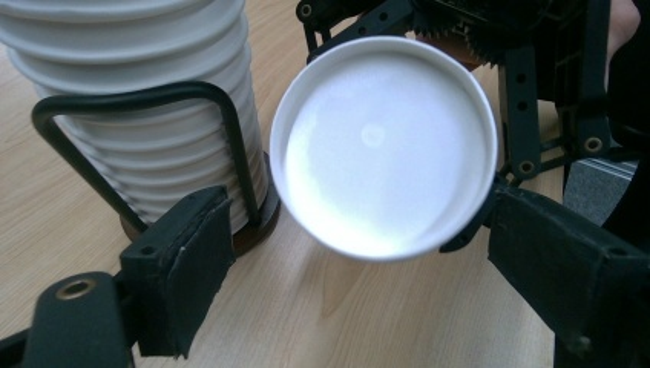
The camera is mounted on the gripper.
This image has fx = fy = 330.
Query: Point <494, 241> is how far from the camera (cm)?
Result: 9.6 centimetres.
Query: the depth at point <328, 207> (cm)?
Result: 10.4 centimetres.
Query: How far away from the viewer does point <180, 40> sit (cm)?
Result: 11.1 centimetres.
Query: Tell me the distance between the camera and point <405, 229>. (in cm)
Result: 9.9 centimetres.
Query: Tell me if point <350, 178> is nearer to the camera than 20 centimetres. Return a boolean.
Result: True
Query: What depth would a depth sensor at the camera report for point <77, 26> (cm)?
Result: 9.8 centimetres.
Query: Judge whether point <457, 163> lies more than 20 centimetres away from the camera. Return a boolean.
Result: False
